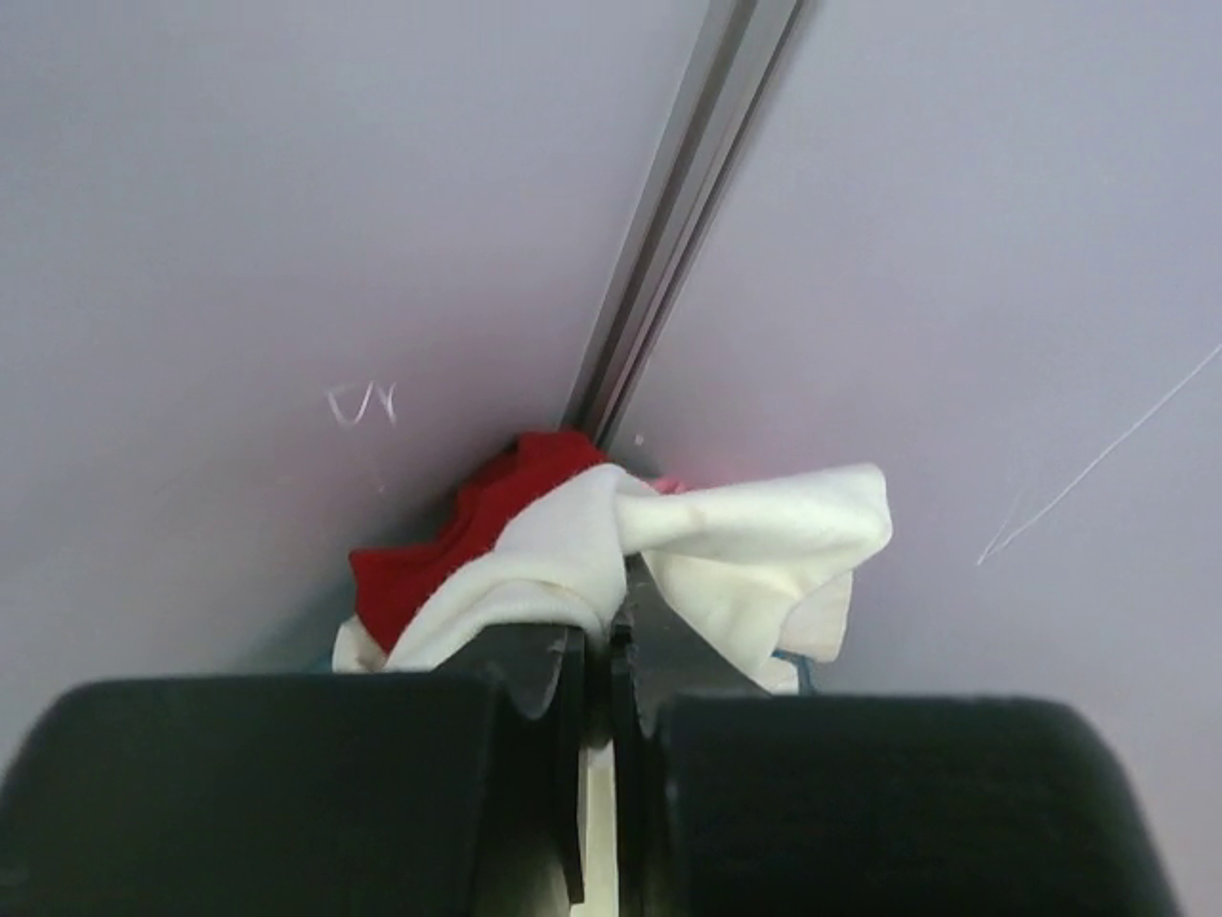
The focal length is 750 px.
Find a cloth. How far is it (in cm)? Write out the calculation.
Position in the image: (396, 577)
Opposite edges: (355, 614), (563, 432)
Size in the image = sqrt((563 - 355)^2 + (614 - 432)^2) = 276 px
True size: about 16.1 cm
Distance from the camera = focal length * true size / size in the image = 750 * 16.1 / 276 = 43.8 cm
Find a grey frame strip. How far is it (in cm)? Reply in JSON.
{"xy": [745, 33], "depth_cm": 29.2}
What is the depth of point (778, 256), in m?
0.370
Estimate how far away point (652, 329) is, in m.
0.459
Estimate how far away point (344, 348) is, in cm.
26.5
